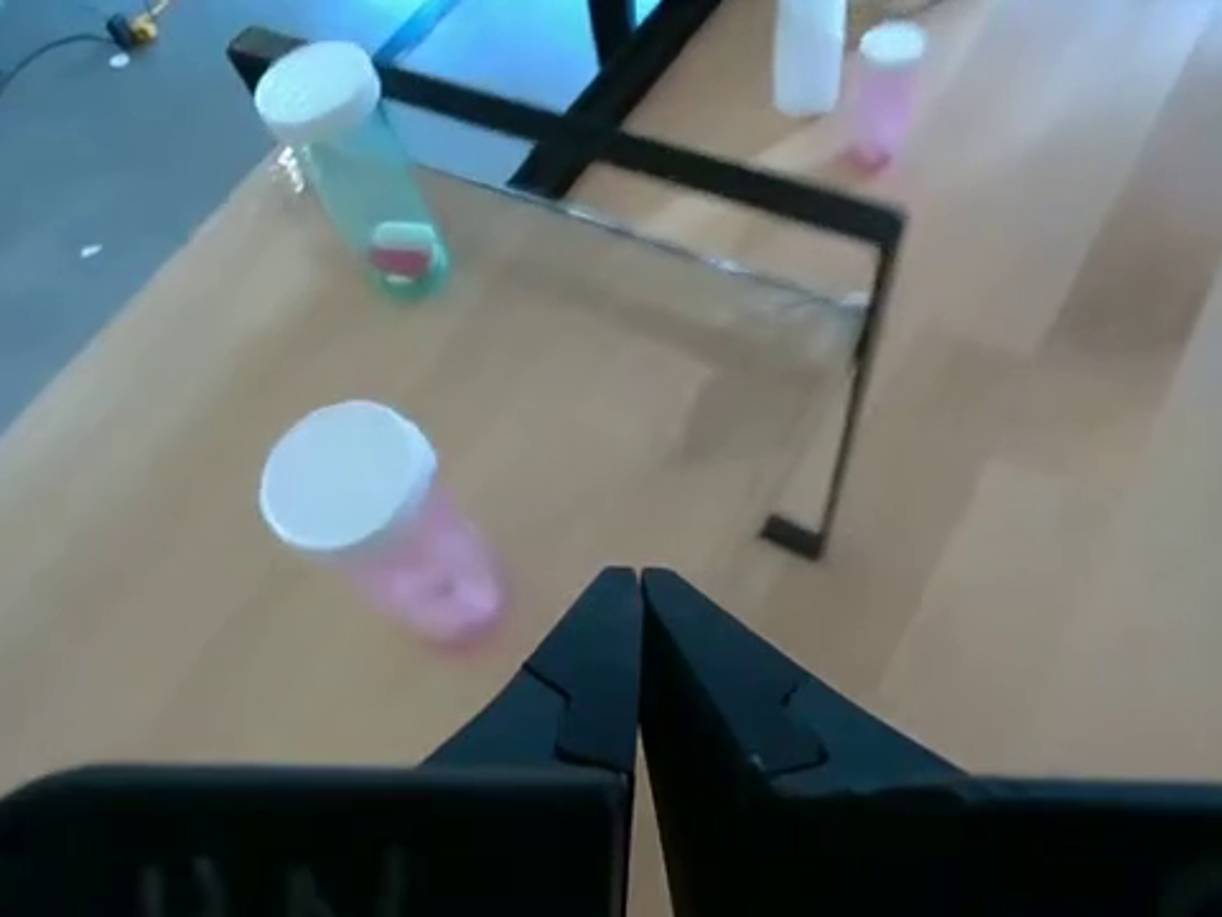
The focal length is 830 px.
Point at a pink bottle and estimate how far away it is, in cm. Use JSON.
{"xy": [360, 508], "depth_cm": 12.9}
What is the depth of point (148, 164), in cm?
199.1
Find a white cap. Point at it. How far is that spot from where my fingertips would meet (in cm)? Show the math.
Where the fingertips would meet: at (638, 610), depth ≈ 11.0 cm
White cap: at (319, 80), depth ≈ 18.1 cm
Forward = object depth − fingertip depth = 18.1 − 11.0 = 7.1 cm
Right of the fingertips ≈ -6.4 cm
Down from the fingertips ≈ -10.4 cm
Total distance = √(forward² + right² + down²) = √(7.1² + (-6.4)² + (-10.4)²) = 14.1 cm
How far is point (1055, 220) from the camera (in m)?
0.377
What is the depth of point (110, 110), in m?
2.138
